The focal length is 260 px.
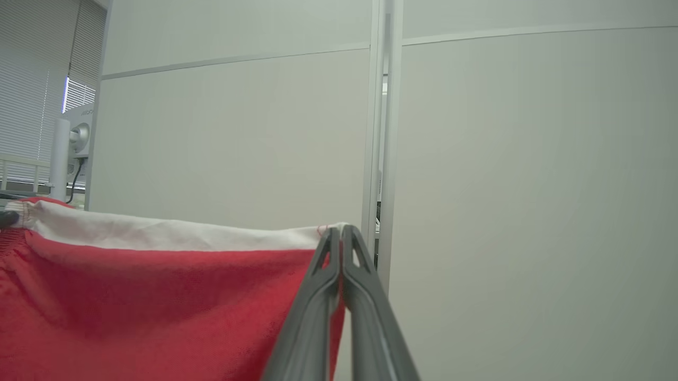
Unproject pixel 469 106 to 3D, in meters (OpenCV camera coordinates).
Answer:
(0.277, -0.219, 0.539)

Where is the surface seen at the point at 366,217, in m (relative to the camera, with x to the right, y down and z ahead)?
(0.068, 0.015, 0.592)

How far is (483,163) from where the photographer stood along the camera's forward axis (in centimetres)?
53.3

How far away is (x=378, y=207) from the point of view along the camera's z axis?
595mm

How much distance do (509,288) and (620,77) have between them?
464 mm

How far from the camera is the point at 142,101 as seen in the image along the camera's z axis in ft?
2.411

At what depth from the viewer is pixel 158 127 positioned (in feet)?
2.371

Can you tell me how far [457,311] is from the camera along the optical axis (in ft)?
1.800

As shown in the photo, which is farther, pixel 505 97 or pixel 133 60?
pixel 133 60

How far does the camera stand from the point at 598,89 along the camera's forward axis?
47.9cm

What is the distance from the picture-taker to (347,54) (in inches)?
23.41

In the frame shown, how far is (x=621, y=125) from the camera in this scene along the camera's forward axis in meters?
0.471

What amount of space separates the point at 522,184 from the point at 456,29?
354mm

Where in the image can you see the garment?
[159, 297]

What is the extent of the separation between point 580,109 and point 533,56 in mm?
141

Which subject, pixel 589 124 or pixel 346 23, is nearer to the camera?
pixel 589 124

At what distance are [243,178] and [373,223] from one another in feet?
1.130

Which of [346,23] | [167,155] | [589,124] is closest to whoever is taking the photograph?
[589,124]
